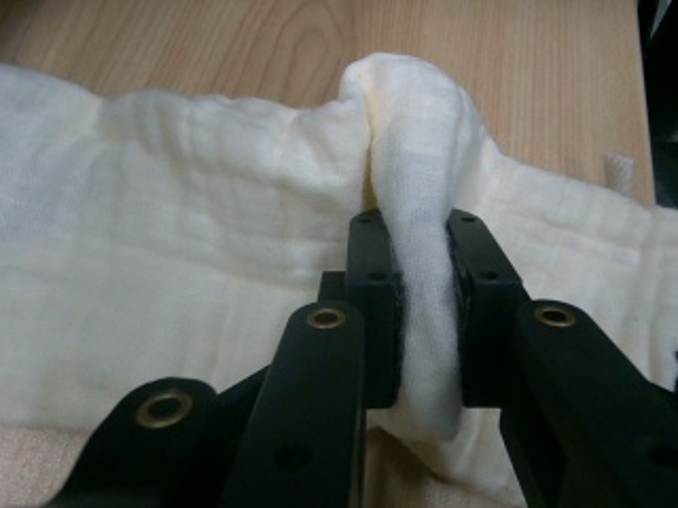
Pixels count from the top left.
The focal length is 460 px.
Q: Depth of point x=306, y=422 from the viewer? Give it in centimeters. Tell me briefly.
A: From where the picture was taken, point x=306, y=422 is about 5.3 cm away.
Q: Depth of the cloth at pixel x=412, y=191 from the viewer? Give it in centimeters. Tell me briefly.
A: From where the picture was taken, the cloth at pixel x=412, y=191 is about 9.6 cm away.
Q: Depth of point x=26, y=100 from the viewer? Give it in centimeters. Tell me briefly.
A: From where the picture was taken, point x=26, y=100 is about 12.8 cm away.
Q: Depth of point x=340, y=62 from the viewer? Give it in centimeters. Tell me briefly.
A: From where the picture was taken, point x=340, y=62 is about 14.3 cm away.
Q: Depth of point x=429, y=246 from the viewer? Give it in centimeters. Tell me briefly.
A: From where the picture was taken, point x=429, y=246 is about 9.0 cm away.
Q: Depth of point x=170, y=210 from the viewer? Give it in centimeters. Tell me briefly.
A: From where the picture was taken, point x=170, y=210 is about 11.1 cm away.
